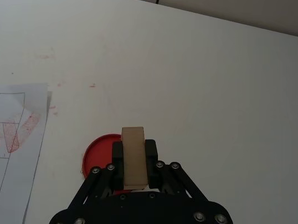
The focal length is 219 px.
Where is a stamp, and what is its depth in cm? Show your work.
Pixel: (134, 156)
Edge pixels: (123, 158), (145, 157)
Size in the image = √((145 - 123)² + (158 - 157)²) = 22 px
Physical size ≈ 1.6 cm
Depth = focal length · physical size / size in the image = 219 · 1.6 / 22 = 15.9 cm
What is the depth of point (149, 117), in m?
0.277
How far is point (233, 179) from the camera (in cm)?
24.7
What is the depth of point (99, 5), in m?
0.373
